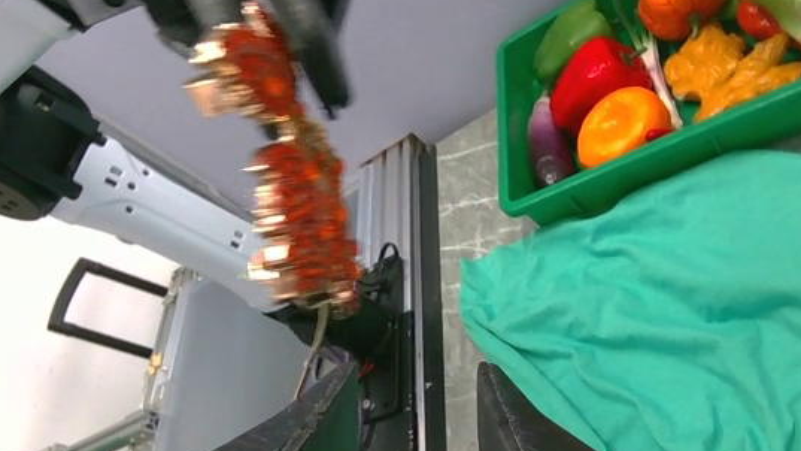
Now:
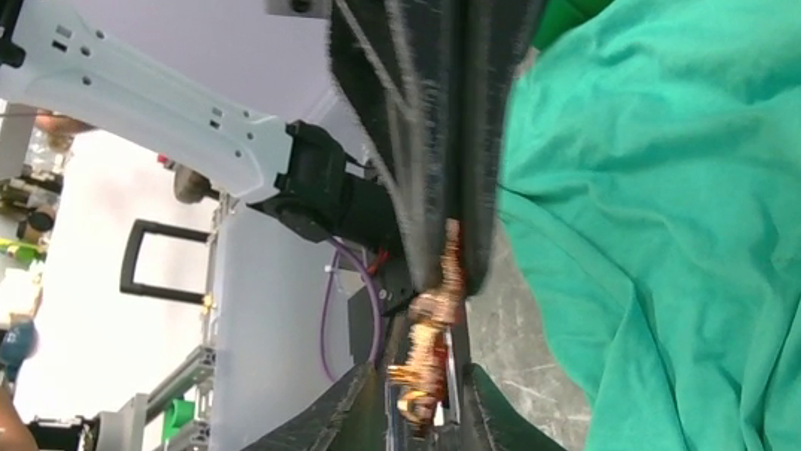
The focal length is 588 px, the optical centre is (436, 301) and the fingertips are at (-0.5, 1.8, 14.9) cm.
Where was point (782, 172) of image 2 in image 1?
[729, 384]
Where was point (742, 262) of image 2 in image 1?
[695, 450]
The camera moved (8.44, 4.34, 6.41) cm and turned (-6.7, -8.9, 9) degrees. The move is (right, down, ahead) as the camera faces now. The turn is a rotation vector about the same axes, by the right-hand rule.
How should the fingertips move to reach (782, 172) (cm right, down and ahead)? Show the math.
Match in image 1: (729, 384)
Lens distortion: small
Corrected for the turn = (729, 384) rotated by (6.7, 8.9, -9) degrees = (856, 261)
Parallax in y = 261 - 172 = 89 px
Pixels from centre = 261 - 301 = -40 px
Depth = (focal length * move down - pixels from centre * move ahead) / parallax = (588 * 4.34 - (-40) * 6.41) / 89 = (2551.92 - (-256.4)) / 89 = 2808.32 / 89 = 31.6 cm
Right of the camera: about 18.8 cm
Down from the camera: about -7.0 cm
From the fingertips = (right, down, depth) - fingertips = (18.8, -7.0, 31.6) - (-0.5, 1.8, 14.9) = (19.3, -8.8, 16.7) cm
Is that point where the fingertips would close? no
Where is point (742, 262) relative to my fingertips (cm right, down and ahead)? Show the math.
Match in image 1: (695, 450)
Lens distortion: small
Corrected for the turn = (695, 450) rotated by (6.7, 8.9, -9) degrees = (823, 336)
Parallax in x = 823 - 742 = 81 px
Pixels from centre = 823 - 436 = 387 px
Depth = (focal length * move right - pixels from centre * move ahead) / parallax = (588 * 8.44 - 387 * 6.41) / 81 = (4962.72 - 2480.67) / 81 = 2482.05 / 81 = 30.6 cm
Right of the camera = (x - centre x) * depth / focal length = (742 - 436) * 30.6 / 588 = 15.9 cm
Down from the camera = (y - centre y) * depth / focal length = (262 - 301) * 30.6 / 588 = -2.0 cm
From the fingertips = (right, down, depth) - fingertips = (15.9, -2.0, 30.6) - (-0.5, 1.8, 14.9) = (16.4, -3.8, 15.7) cm
Is that point where the fingertips would close? no
